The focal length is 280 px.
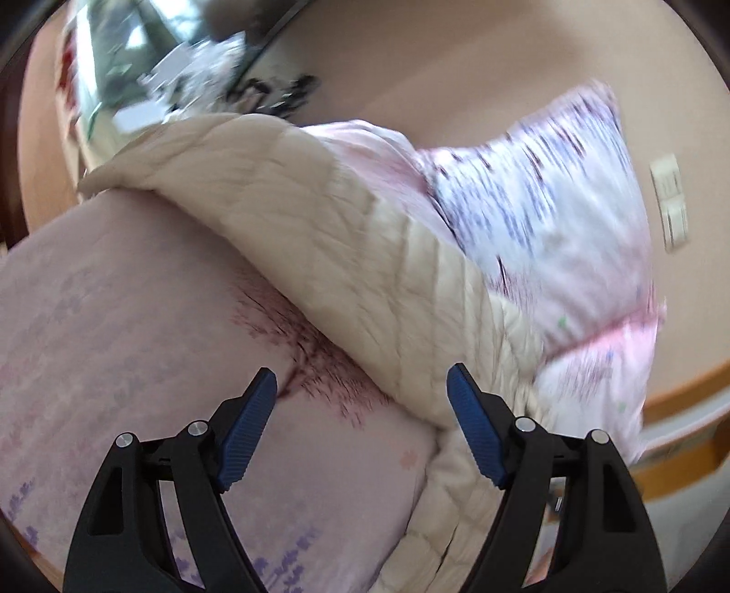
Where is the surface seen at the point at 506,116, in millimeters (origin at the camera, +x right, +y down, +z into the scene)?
(249, -316, 368)

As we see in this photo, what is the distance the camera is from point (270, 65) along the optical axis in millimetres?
386

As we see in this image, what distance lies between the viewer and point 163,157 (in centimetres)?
9.8

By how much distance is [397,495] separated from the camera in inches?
6.33

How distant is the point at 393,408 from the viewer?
0.19 m

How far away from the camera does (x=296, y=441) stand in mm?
124

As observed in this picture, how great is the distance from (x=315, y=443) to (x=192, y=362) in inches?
2.97

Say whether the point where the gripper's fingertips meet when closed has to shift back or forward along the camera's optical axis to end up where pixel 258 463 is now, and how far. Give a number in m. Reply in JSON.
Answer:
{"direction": "back", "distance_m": 0.025}

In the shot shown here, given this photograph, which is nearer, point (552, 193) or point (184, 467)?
point (184, 467)

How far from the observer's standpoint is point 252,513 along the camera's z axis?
9.1 cm

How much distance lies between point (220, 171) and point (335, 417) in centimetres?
14.4

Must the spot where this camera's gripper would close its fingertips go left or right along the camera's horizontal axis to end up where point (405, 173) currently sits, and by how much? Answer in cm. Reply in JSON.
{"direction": "right", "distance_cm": 5.4}

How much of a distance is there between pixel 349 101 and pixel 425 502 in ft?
2.08

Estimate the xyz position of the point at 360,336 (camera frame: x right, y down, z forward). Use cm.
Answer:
(-0.2, 2.2, 15.7)

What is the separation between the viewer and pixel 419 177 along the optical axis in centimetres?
35.3

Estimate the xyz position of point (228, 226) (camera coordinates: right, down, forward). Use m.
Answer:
(-0.063, -0.033, 0.117)

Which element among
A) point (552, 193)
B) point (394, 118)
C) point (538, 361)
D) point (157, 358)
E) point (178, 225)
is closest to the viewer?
point (157, 358)

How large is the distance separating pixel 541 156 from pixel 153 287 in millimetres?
475

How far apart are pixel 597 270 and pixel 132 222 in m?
0.55

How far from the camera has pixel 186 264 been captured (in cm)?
11.0

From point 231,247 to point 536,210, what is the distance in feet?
1.29

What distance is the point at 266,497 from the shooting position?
10.0 cm

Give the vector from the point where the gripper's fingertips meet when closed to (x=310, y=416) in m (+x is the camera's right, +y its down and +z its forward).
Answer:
(-0.028, 0.027, 0.005)

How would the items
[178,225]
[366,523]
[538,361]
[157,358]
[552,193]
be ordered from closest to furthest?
[157,358], [178,225], [366,523], [552,193], [538,361]

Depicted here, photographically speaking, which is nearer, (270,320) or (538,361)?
(270,320)

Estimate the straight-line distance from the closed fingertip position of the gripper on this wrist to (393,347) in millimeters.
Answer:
45

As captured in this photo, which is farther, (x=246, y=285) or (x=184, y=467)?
(x=246, y=285)
